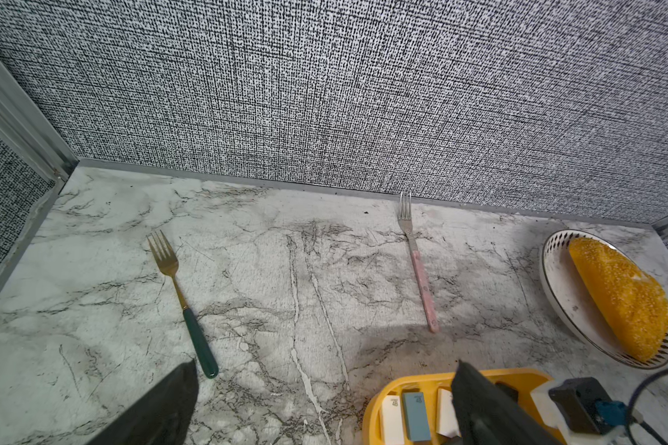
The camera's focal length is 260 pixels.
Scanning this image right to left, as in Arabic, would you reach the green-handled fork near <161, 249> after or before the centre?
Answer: After
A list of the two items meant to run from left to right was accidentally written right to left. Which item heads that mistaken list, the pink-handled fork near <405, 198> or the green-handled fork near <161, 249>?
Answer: The pink-handled fork
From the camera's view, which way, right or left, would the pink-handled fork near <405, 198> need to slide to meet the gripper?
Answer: Left
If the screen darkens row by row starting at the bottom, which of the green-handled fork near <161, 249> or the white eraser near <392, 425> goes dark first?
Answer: The white eraser
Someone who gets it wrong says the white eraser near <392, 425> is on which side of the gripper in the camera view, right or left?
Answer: Left
